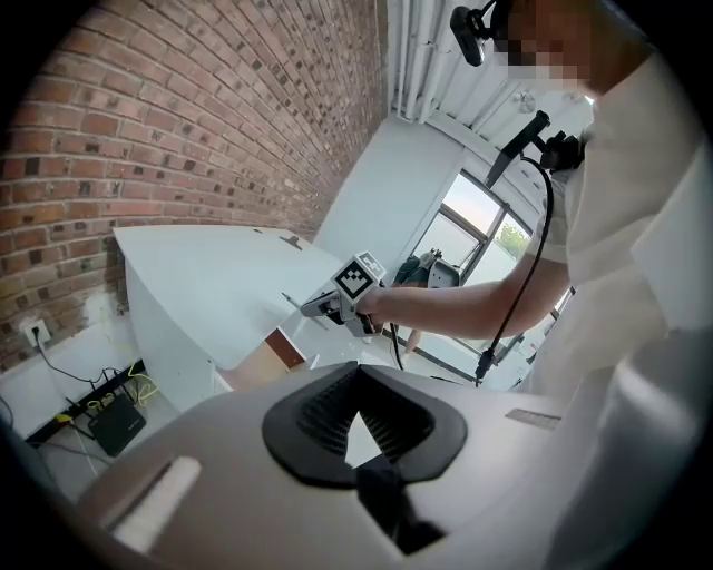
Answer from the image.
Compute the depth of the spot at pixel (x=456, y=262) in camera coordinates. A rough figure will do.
roughly 89 in
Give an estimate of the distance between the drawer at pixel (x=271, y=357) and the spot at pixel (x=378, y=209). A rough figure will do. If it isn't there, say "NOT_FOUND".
roughly 74 in
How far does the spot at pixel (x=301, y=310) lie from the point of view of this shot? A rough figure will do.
roughly 14 in
